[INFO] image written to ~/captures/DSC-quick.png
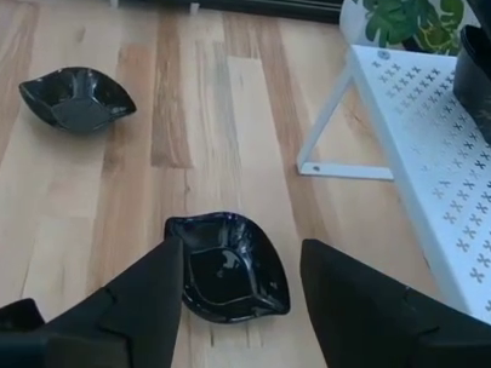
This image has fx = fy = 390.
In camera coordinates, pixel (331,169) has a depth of 41.4 cm.
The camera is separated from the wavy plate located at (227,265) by 29.7 cm.
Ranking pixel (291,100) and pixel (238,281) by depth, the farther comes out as pixel (291,100).
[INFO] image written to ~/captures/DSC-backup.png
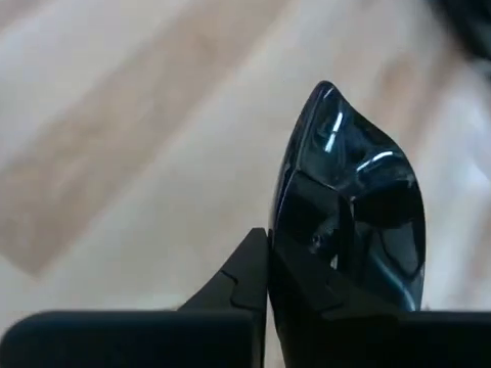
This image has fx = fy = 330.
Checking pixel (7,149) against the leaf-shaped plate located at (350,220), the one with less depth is the leaf-shaped plate located at (350,220).
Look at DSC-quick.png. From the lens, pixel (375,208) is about 39.9 cm away.
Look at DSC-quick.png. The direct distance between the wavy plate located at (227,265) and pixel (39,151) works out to 20.2 cm.
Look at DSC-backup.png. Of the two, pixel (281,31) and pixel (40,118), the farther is pixel (281,31).
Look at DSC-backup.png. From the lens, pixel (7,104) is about 14.9 cm away.
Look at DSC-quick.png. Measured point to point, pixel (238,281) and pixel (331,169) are 17.6 cm apart.
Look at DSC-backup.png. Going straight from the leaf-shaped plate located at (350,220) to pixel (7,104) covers 15.9 cm.
